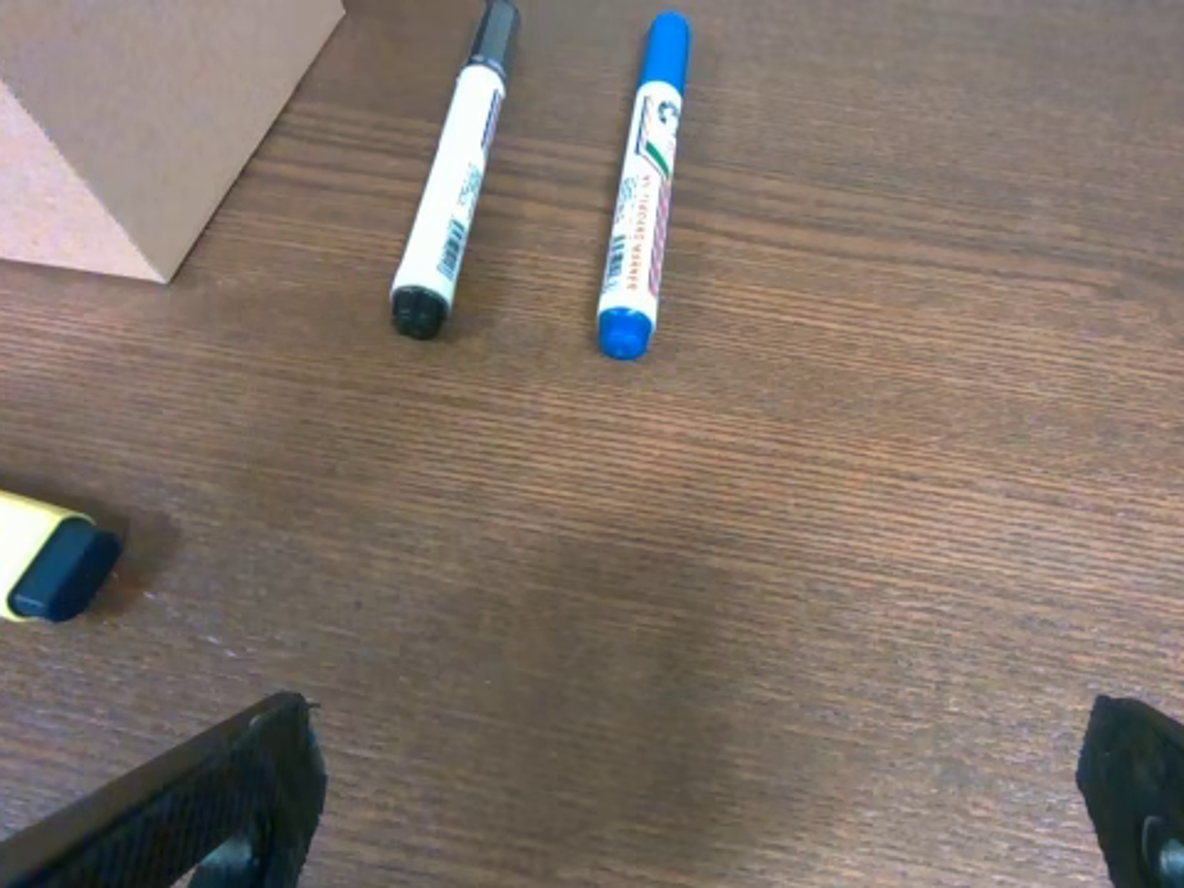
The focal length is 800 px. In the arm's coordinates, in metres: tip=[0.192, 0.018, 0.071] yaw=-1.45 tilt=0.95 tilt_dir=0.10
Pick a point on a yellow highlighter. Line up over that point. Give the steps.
Yellow highlighter: at (20, 556)
Going straight down, the gripper lands at: (694, 805)
Error right in the image ~ -0.149 m
Error up in the image ~ 0.046 m
Image right, in the arm's axes = (cos(yaw), sin(yaw)) = (cos(-1.45), sin(-1.45)) = (0.121, -0.993)
Image up, in the arm's axes = (-sin(yaw), cos(yaw)) = (0.993, 0.121)
Move = error right * image right + error up * image up = -0.149 * (0.121, -0.993) + 0.046 * (0.993, 0.121) = (0.028, 0.154) m
Target = tip + move = (0.192, 0.018) + (0.028, 0.154) = (0.220, 0.172) m
Distance to move = sqrt(0.028**2 + 0.154**2) = 0.157 m
Lined up before the move (within 0.02 m)? 0.157 >= 0.02, so no
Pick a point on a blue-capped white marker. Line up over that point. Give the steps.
Blue-capped white marker: at (630, 292)
Going straight down, the gripper lands at: (694, 805)
Error right in the image ~ -0.019 m
Error up in the image ~ 0.123 m
Image right, in the arm's axes = (cos(yaw), sin(yaw)) = (cos(-1.45), sin(-1.45)) = (0.121, -0.993)
Image up, in the arm's axes = (-sin(yaw), cos(yaw)) = (0.993, 0.121)
Move = error right * image right + error up * image up = -0.019 * (0.121, -0.993) + 0.123 * (0.993, 0.121) = (0.120, 0.034) m
Target = tip + move = (0.192, 0.018) + (0.120, 0.034) = (0.312, 0.052) m
Distance to move = sqrt(0.120**2 + 0.034**2) = 0.125 m
Lined up before the move (within 0.02 m)? 0.125 >= 0.02, so no
